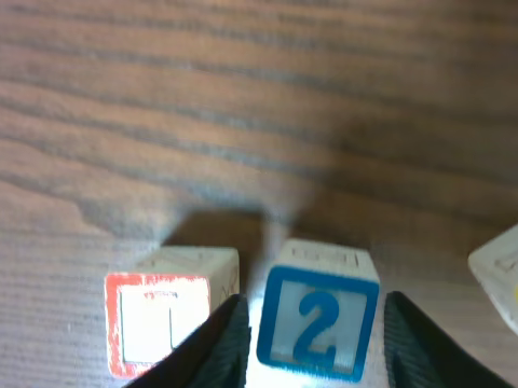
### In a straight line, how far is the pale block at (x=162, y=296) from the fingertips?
0.040 metres.

